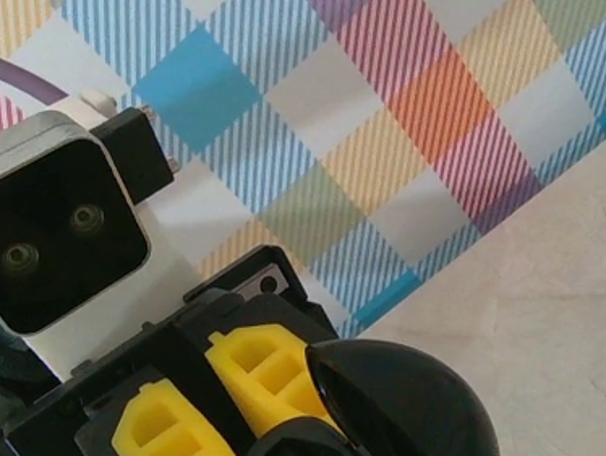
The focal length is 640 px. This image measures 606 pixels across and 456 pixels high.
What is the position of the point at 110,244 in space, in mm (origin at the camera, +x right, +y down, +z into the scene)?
(-48, 4, 158)

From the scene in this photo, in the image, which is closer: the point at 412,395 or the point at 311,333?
the point at 412,395

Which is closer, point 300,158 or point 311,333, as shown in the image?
point 311,333

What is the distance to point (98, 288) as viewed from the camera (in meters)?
0.161

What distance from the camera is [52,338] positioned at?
0.168 metres

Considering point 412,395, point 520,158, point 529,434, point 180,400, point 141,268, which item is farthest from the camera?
point 520,158

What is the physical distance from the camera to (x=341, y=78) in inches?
24.91

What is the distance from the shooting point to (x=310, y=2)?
600mm

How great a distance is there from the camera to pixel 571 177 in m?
0.640

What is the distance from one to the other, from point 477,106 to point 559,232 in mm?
163

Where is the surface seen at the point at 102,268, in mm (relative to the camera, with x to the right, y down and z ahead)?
(-50, 10, 160)

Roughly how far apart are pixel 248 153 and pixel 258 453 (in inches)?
21.24

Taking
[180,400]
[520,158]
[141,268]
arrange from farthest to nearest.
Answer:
[520,158] > [141,268] > [180,400]

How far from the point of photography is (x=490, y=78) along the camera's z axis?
663 millimetres

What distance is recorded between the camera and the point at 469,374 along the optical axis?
547 mm

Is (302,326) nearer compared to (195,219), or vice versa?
(302,326)

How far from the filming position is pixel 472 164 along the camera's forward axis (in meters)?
0.698

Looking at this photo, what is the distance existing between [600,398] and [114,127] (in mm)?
414

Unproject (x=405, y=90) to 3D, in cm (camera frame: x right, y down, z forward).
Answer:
(10.4, -13.7, 65.0)

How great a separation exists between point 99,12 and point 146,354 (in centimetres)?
47.7

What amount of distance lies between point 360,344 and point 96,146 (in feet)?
0.258

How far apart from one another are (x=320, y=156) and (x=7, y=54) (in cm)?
30.1

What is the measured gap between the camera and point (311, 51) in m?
0.616
